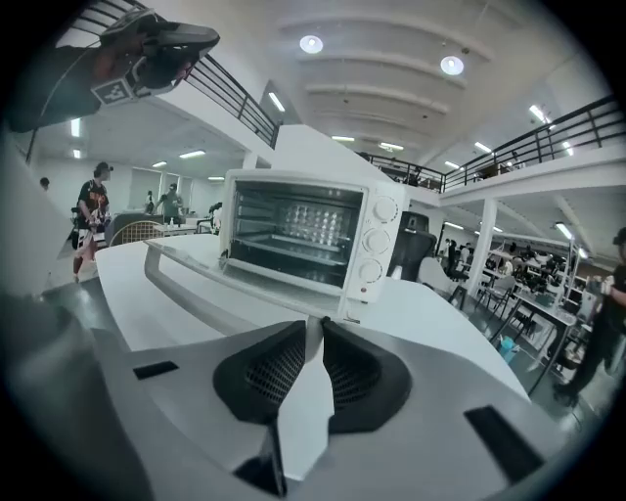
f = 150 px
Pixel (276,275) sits 35.8 cm from the camera.
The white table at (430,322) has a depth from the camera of 29.0 cm.
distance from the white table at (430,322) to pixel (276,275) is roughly 41.1 cm
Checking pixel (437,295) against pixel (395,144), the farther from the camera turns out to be pixel (395,144).
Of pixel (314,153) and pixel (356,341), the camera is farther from pixel (314,153).
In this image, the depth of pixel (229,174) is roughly 33.4 cm.
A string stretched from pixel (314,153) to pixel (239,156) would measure 198.8 cm.
